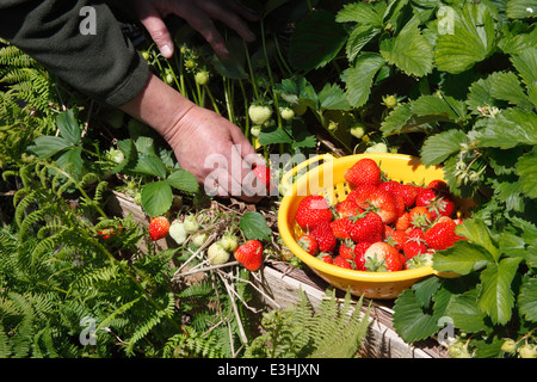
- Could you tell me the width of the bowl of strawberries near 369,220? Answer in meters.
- 0.227 meters
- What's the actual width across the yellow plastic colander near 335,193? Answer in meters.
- 0.216 meters
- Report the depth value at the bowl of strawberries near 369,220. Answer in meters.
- 0.943 meters
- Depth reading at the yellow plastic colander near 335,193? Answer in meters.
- 1.061 meters
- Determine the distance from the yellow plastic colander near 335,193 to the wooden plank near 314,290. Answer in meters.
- 0.154 meters
